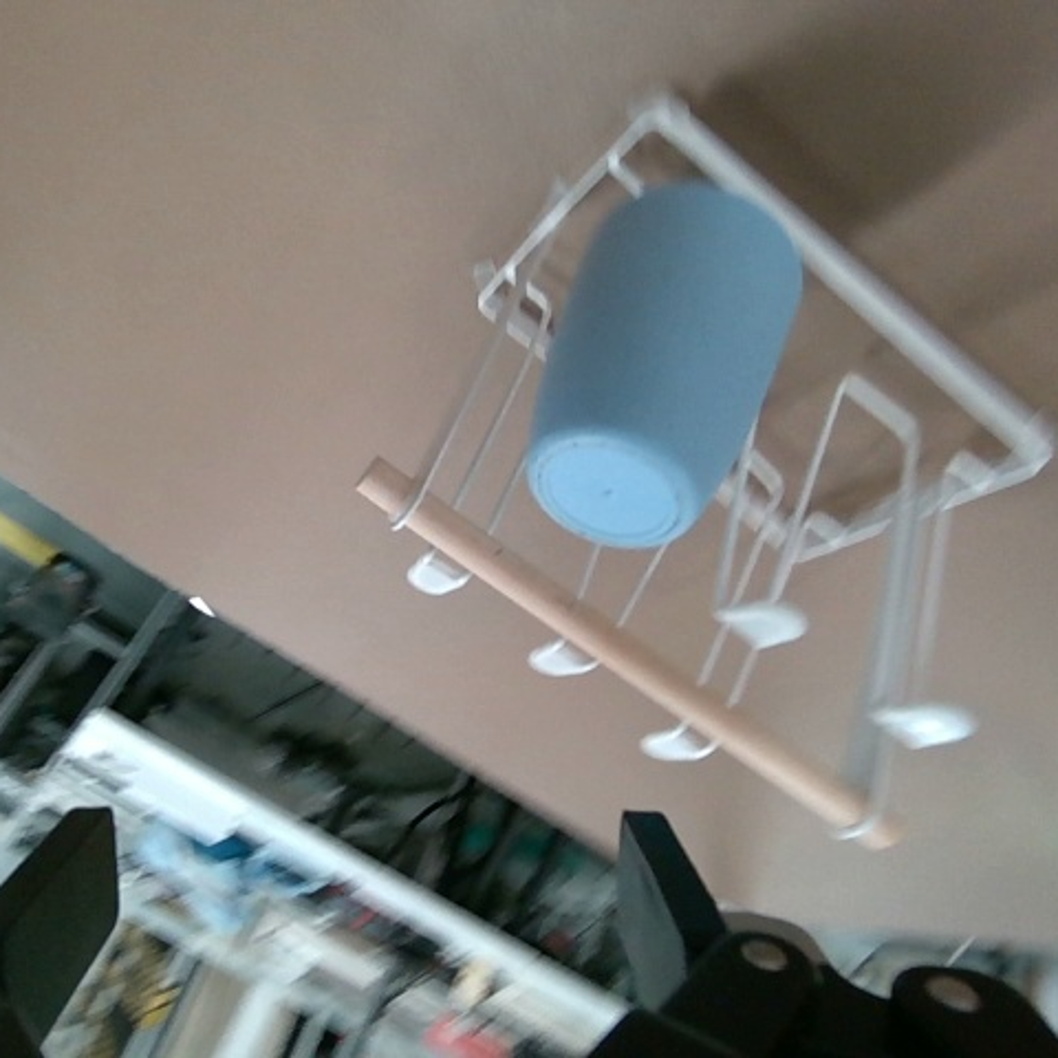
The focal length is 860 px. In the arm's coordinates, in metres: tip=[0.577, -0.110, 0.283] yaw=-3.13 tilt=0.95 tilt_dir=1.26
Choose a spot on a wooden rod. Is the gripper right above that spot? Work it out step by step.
Wooden rod: pixel (446, 530)
Spot straight below the gripper: (624, 293)
Gap right in the image ≈ -0.032 m
Gap up in the image ≈ -0.063 m
Image right, in the arm's axes = (cos(yaw), sin(yaw)) = (cos(-3.13), sin(-3.13)) = (-1.000, -0.012)
Image up, in the arm's axes = (-sin(yaw), cos(yaw)) = (0.012, -1.000)
Move = gap right · image right + gap up · image up = -0.032 · (-1.000, -0.012) + (-0.063) · (0.012, -1.000) = (0.031, 0.063) m
Target = tip + move = (0.577, -0.110) + (0.031, 0.063) = (0.608, -0.047) m
Length of the move = √(0.031² + 0.063²) = 0.070 m
Lined up (within 0.02 m)? 0.070 ≥ 0.02, so no
